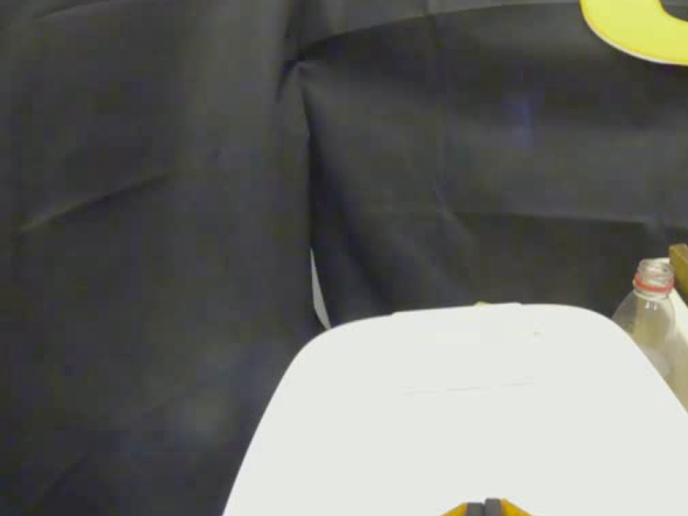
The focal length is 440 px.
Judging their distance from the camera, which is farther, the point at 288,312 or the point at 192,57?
the point at 288,312

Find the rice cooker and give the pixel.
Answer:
[480, 420]

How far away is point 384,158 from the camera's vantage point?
83.4 centimetres

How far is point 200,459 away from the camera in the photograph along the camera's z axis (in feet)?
2.66

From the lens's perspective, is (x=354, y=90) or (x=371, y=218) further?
(x=371, y=218)

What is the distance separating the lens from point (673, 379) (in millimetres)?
307

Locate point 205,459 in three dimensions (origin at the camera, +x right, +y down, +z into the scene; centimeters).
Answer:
(-33.3, 46.2, 81.8)

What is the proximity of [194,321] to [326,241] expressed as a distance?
0.37 m

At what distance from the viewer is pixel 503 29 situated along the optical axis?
596 millimetres

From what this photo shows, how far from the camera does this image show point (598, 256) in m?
0.63

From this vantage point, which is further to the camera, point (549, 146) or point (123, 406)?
point (123, 406)

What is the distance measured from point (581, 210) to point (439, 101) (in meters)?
0.33

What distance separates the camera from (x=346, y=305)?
3.469 feet

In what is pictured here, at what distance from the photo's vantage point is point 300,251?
933 millimetres

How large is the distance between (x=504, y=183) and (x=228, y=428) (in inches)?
30.89

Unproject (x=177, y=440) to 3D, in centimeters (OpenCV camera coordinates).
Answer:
(-37.1, 39.4, 78.2)

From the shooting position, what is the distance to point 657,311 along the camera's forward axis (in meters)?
0.31

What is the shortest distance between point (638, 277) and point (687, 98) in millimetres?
403
